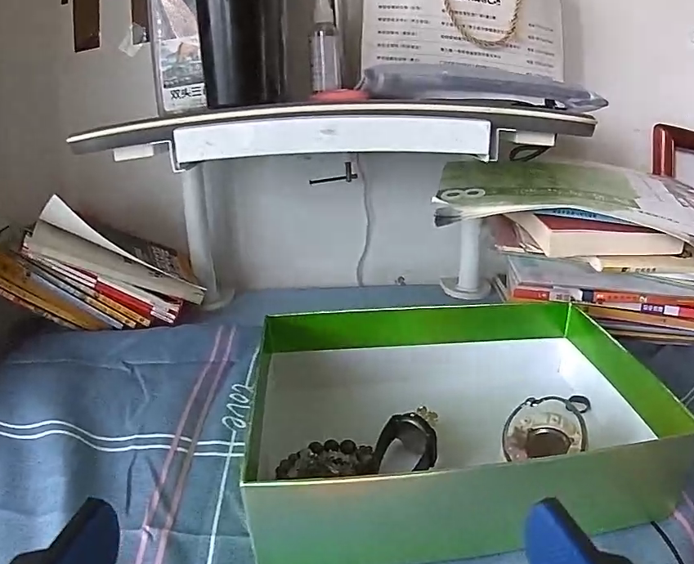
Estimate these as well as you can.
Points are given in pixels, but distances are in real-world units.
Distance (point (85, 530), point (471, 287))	60.8 centimetres
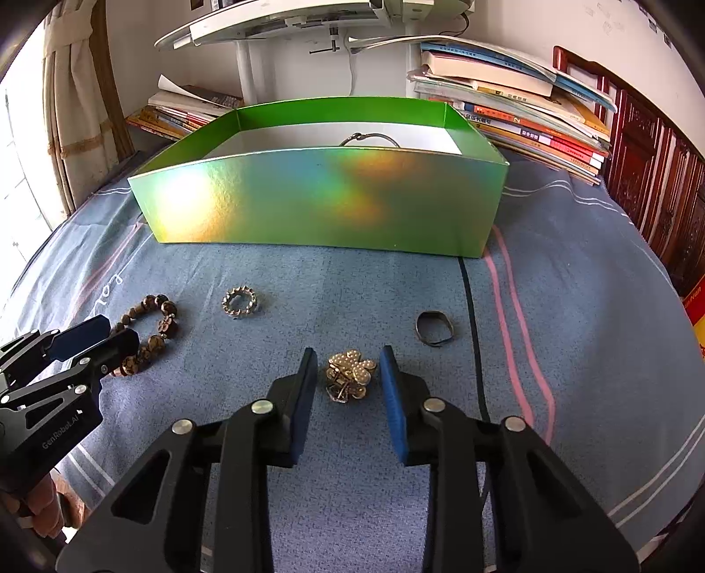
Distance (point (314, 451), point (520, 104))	41.7 centimetres
